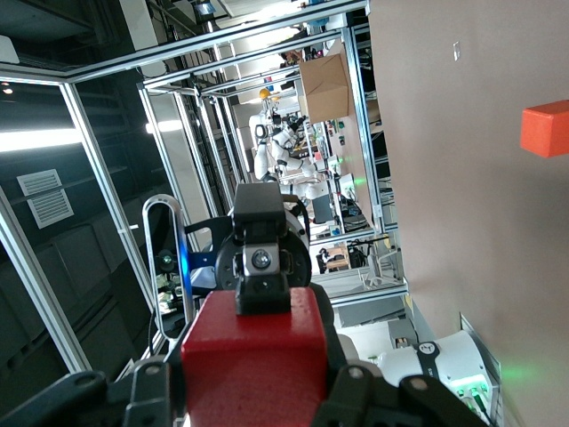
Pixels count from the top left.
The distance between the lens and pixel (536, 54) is 17.0 inches.
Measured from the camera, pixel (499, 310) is 27.0 inches away.
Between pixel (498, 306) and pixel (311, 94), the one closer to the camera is pixel (498, 306).
